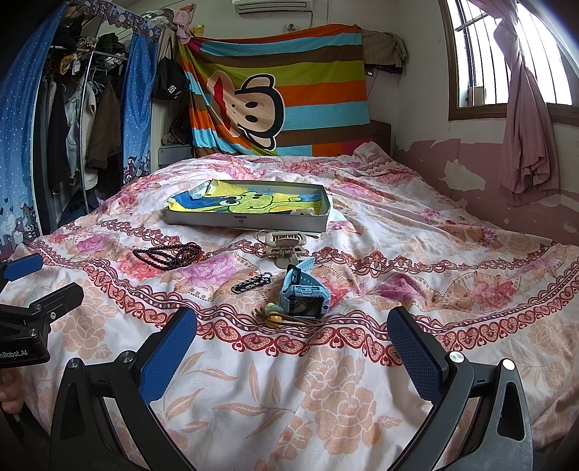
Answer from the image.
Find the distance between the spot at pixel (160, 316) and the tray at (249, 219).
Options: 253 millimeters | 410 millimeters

253 millimeters

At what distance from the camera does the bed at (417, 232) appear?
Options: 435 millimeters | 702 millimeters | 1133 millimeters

435 millimeters

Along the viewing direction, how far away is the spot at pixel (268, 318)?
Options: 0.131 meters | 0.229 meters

0.229 meters

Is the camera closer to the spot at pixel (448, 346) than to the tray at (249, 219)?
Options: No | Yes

Yes

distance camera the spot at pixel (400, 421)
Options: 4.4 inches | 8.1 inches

4.4 inches

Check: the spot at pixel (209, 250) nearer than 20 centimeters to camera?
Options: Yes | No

No

